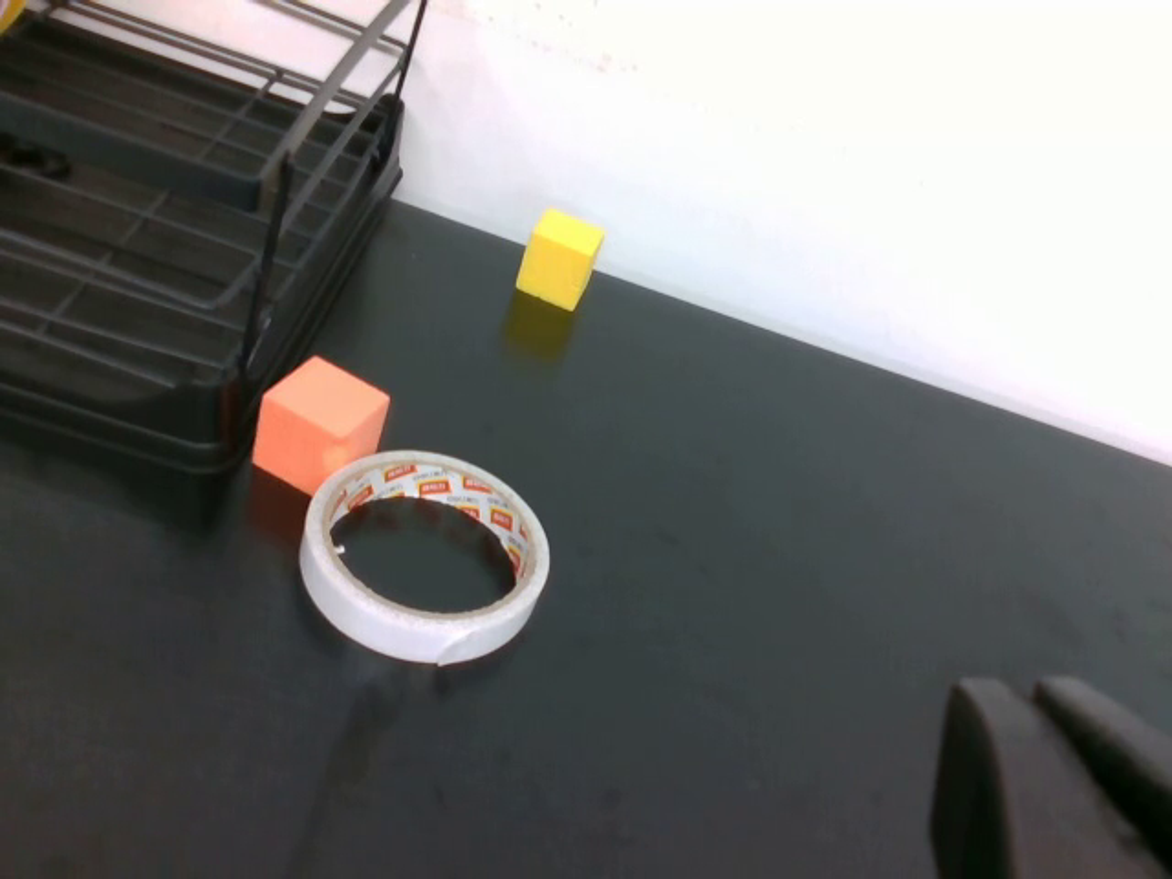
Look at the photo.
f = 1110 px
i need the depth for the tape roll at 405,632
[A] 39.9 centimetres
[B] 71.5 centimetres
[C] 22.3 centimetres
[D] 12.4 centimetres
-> A
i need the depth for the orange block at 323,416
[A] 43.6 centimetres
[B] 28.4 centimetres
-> A
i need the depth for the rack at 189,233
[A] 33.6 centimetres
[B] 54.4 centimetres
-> B
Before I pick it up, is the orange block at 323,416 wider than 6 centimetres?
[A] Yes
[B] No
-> B
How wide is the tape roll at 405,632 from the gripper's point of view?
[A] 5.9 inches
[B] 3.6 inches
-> B
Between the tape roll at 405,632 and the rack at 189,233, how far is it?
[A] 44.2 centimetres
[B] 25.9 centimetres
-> B
